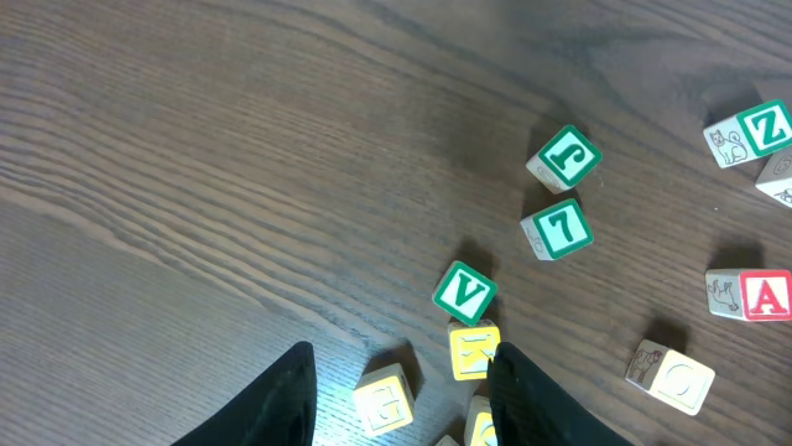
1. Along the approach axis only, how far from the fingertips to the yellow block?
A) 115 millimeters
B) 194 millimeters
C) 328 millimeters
A
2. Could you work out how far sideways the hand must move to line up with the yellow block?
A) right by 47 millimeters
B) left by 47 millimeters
A
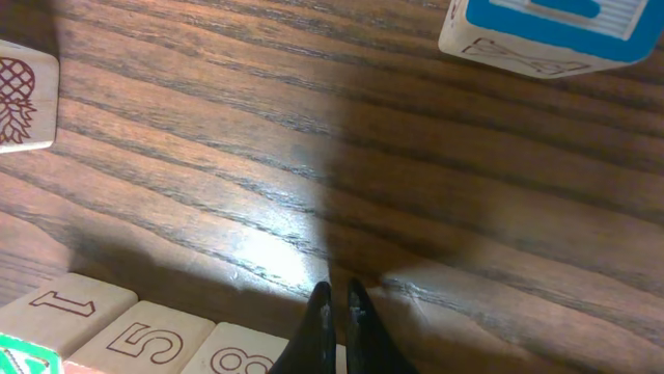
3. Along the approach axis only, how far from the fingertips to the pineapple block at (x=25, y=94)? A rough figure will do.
27 millimeters
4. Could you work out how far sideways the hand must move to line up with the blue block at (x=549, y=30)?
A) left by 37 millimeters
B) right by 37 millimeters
B
